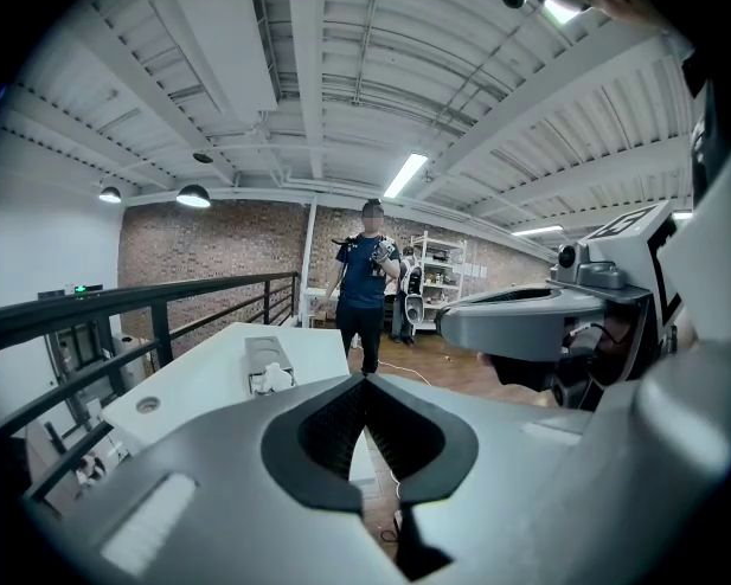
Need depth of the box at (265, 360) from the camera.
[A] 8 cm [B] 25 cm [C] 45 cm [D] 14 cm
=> C
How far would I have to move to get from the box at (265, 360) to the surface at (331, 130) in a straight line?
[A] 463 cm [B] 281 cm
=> B
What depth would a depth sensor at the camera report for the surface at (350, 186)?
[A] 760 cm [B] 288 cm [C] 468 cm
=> B
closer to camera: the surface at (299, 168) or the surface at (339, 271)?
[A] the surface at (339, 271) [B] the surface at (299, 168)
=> A
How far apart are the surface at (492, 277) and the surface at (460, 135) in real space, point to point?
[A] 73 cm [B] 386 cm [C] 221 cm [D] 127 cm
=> B
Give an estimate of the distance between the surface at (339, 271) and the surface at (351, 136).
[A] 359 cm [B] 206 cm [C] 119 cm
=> B
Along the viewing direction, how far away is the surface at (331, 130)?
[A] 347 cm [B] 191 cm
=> B
